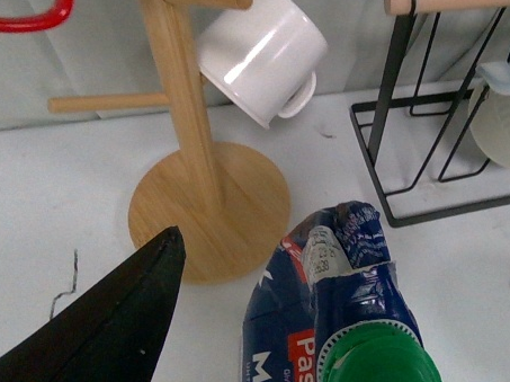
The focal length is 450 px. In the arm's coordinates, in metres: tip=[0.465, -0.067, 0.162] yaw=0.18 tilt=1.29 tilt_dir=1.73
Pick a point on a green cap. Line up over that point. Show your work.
Green cap: at (377, 362)
Going straight down, the gripper lands at: (342, 289)
Gap right in the picture ≈ 0.008 m
Gap up in the picture ≈ -0.019 m
Picture right, in the arm's axes = (cos(yaw), sin(yaw)) = (cos(0.18), sin(0.18)) = (0.984, 0.179)
Picture up, in the arm's axes = (-sin(yaw), cos(yaw)) = (-0.179, 0.984)
Move = gap right · picture right + gap up · picture up = 0.008 · (0.984, 0.179) + (-0.019) · (-0.179, 0.984) = (0.011, -0.017) m
Target = tip + move = (0.465, -0.067) + (0.011, -0.017) = (0.476, -0.084) m
Distance to move = √(0.011² + (-0.017)²) = 0.02025 m
Lined up already (within 0.02 m)? 0.02025 ≥ 0.02, so no
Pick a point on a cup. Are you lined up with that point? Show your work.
Cup: at (259, 54)
Going straight down, the gripper lands at: (342, 289)
Gap right in the picture ≈ -0.038 m
Gap up in the picture ≈ 0.158 m
Picture right, in the arm's axes = (cos(yaw), sin(yaw)) = (cos(0.18), sin(0.18)) = (0.984, 0.179)
Picture up, in the arm's axes = (-sin(yaw), cos(yaw)) = (-0.179, 0.984)
Move = gap right · picture right + gap up · picture up = -0.038 · (0.984, 0.179) + 0.158 · (-0.179, 0.984) = (-0.066, 0.149) m
Target = tip + move = (0.465, -0.067) + (-0.066, 0.149) = (0.399, 0.082) m
Distance to move = √((-0.066)² + 0.149²) = 0.163 m
Lined up (within 0.02 m)? 0.163 ≥ 0.02, so no
